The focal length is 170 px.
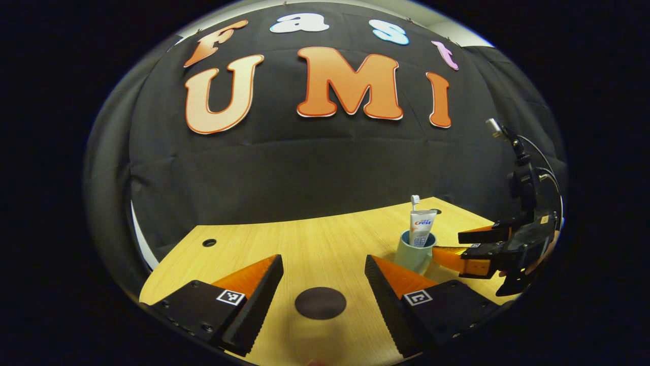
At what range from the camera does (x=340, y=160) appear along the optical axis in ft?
1.904

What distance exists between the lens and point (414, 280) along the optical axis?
0.275 feet

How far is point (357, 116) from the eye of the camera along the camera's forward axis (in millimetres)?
529

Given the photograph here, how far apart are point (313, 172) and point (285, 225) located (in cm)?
25.6

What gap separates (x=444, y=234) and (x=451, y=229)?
2.56 inches

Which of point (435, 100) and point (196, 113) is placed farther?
point (435, 100)

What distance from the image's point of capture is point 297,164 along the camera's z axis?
1.816 feet

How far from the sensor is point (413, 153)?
63.6cm

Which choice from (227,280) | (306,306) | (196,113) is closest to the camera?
(227,280)

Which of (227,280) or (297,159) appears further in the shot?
(297,159)

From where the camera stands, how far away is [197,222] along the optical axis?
535 mm

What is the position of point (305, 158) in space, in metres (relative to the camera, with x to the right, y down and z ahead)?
(-0.065, -0.107, 0.552)

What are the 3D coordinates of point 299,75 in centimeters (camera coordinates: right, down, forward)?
(-8.6, -42.9, 43.6)

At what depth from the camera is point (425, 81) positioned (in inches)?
19.36

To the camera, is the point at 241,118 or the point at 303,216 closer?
the point at 241,118

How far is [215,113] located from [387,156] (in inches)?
26.82

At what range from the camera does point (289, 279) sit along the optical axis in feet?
1.061

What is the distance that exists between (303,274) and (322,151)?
1.445ft

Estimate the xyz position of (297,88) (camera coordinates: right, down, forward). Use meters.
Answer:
(-0.091, -0.374, 0.453)

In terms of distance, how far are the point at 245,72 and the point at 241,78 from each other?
0.032 meters

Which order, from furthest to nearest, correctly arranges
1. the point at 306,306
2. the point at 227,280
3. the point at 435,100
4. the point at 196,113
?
the point at 435,100 → the point at 196,113 → the point at 306,306 → the point at 227,280

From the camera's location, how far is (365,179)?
631 mm

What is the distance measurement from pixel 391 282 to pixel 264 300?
0.089 m
